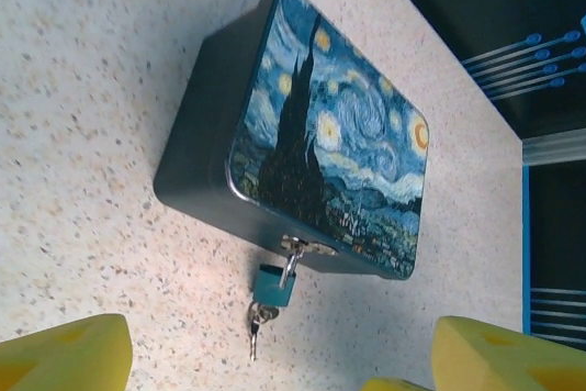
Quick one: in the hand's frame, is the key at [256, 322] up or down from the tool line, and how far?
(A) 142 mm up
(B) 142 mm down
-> B
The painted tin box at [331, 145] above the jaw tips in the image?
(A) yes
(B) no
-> A
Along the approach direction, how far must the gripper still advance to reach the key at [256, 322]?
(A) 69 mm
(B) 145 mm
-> B
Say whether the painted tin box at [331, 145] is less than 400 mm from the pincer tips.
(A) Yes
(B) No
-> A
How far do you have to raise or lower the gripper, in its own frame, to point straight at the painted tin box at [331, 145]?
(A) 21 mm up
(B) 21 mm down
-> B
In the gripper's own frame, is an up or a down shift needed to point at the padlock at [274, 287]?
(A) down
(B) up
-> A
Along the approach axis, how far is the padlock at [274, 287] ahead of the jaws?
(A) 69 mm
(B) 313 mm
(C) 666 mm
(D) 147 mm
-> D
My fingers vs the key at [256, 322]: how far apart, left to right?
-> 16 mm left
